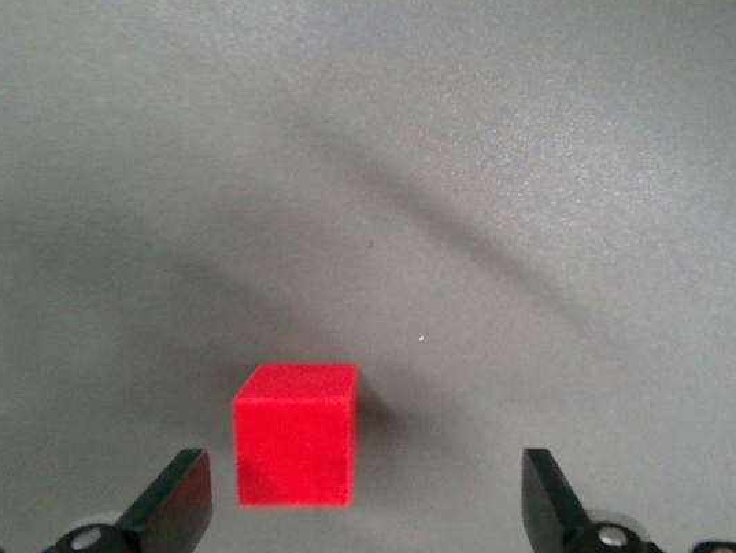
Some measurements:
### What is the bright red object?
A red cube

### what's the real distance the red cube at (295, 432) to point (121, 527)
1.9 inches

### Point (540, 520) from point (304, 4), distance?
6.8 inches

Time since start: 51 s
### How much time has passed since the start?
51 seconds have passed since the start.

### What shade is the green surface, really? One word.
Gray

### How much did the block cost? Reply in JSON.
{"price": null, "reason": "can't tell from the photo"}

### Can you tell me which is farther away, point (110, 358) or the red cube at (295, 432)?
point (110, 358)

